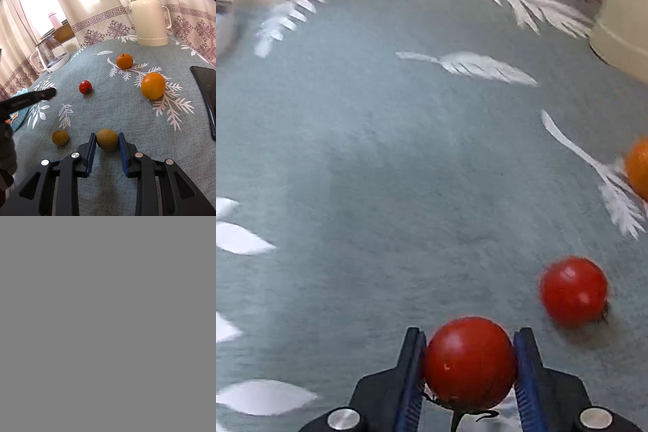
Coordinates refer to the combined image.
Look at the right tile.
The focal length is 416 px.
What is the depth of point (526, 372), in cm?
10.1
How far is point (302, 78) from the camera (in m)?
0.283
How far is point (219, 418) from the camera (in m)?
0.130
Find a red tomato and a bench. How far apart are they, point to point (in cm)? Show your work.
Red tomato: at (470, 361), depth ~ 10.6 cm
Bench: at (363, 173), depth ~ 22.3 cm
Difference across the image ~ 9.0 cm
Depth difference = 22.3 - 10.6 = 11.7 cm
Total distance = sqrt(difference across the image**2 + depth difference**2) = sqrt(9.0**2 + 11.7**2) = 14.8 cm
